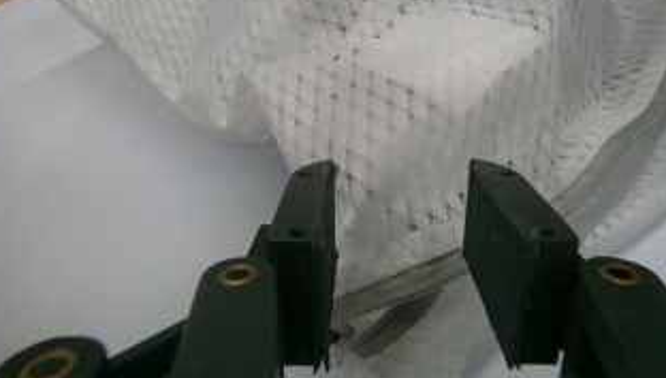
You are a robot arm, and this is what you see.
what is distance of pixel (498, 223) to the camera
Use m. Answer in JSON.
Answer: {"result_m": 0.083}
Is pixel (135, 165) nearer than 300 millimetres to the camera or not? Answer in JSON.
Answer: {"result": true}
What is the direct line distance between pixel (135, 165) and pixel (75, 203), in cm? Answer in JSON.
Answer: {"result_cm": 3.1}
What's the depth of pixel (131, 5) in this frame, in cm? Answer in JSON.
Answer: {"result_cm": 21.4}
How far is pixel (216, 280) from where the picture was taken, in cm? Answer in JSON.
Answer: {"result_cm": 7.0}
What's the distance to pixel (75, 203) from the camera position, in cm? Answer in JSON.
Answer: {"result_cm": 21.6}
